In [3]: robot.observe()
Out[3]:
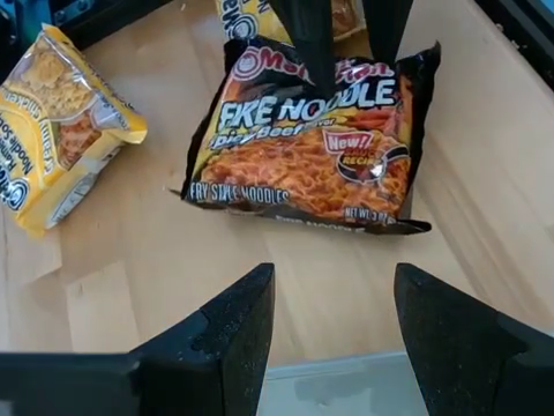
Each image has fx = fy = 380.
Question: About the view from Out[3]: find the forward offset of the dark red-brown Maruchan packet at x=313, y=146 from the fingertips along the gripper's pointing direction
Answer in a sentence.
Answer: In the gripper's forward direction, the gap from the tips to the dark red-brown Maruchan packet at x=313, y=146 measures 0.107m.

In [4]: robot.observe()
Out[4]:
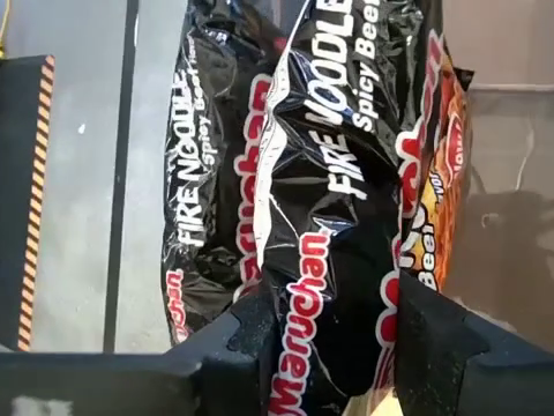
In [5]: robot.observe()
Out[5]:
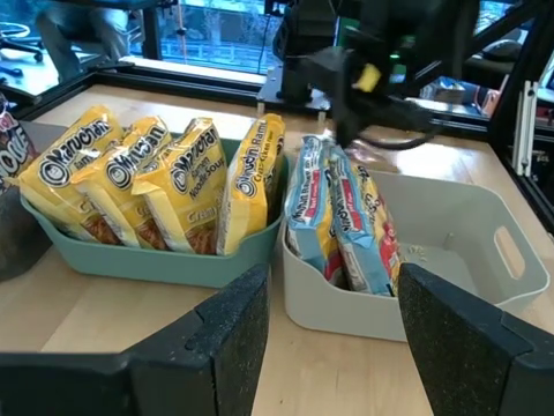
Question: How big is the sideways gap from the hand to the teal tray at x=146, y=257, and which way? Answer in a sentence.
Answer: Measured left/right from the fingertips, the teal tray at x=146, y=257 sits 0.131m left.

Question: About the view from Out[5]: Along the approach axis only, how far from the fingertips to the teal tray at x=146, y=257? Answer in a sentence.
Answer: The axial distance from the jaws to the teal tray at x=146, y=257 is 0.168m.

